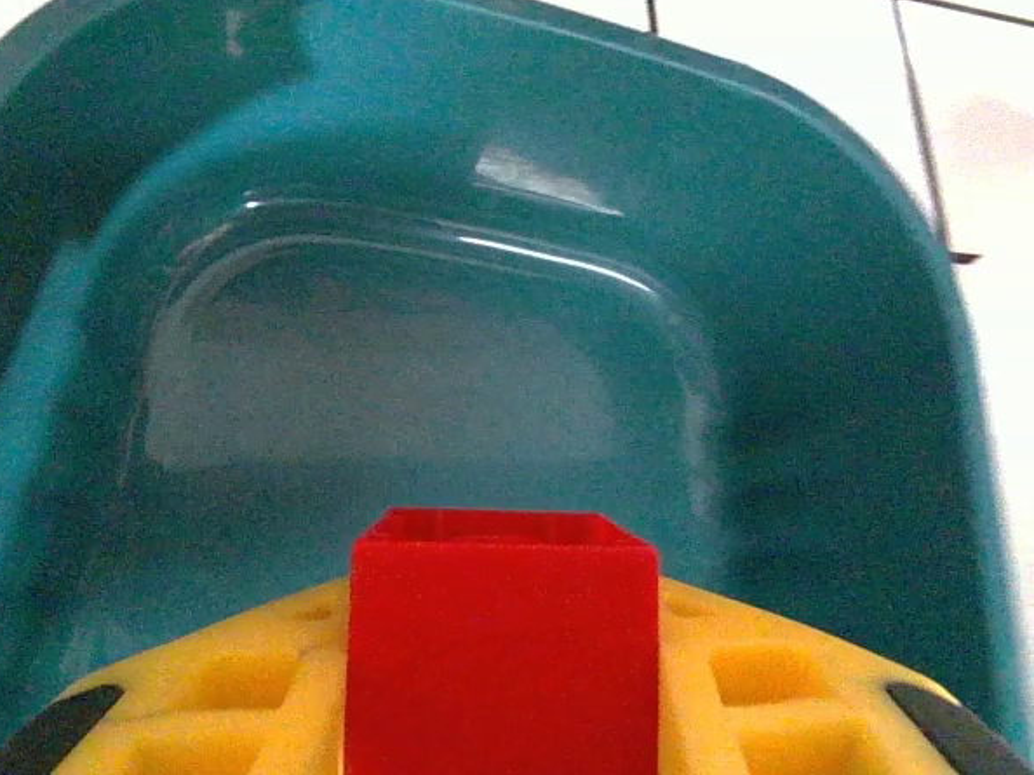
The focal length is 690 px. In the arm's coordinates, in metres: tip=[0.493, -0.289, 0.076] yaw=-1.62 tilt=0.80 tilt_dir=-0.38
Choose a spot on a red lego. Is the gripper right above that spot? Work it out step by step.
Red lego: pixel (503, 636)
Spot straight below the gripper: (400, 593)
Gap right in the image ≈ -0.010 m (measured in the arm's xy plane; from this camera angle, the point appears right of the landing spot)
Gap up in the image ≈ 0.001 m
Image right, in the arm's axes = (cos(yaw), sin(yaw)) = (cos(-1.62), sin(-1.62)) = (-0.049, -0.999)
Image up, in the arm's axes = (-sin(yaw), cos(yaw)) = (0.999, -0.049)
Move = gap right × image right + gap up × image up = -0.010 × (-0.049, -0.999) + 0.001 × (0.999, -0.049) = (0.001, 0.010) m
Goal = tip + move = (0.493, -0.289) + (0.001, 0.010) = (0.494, -0.279) m
Distance to move = √(0.001² + 0.010²) = 0.010 m
Lined up (within 0.02 m)? 0.010 < 0.02, so yes
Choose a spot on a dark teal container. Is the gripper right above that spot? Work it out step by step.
Dark teal container: pixel (443, 340)
Spot straight below the gripper: (400, 593)
Gap right in the image ≈ 0.008 m
Gap up in the image ≈ 0.055 m
Image right, in the arm's axes = (cos(yaw), sin(yaw)) = (cos(-1.62), sin(-1.62)) = (-0.049, -0.999)
Image up, in the arm's axes = (-sin(yaw), cos(yaw)) = (0.999, -0.049)
Move = gap right × image right + gap up × image up = 0.008 × (-0.049, -0.999) + 0.055 × (0.999, -0.049) = (0.055, -0.011) m
Goal = tip + move = (0.493, -0.289) + (0.055, -0.011) = (0.548, -0.300) m
Distance to move = √(0.055² + (-0.011)²) = 0.056 m
Lined up (within 0.02 m)? 0.056 ≥ 0.02, so no
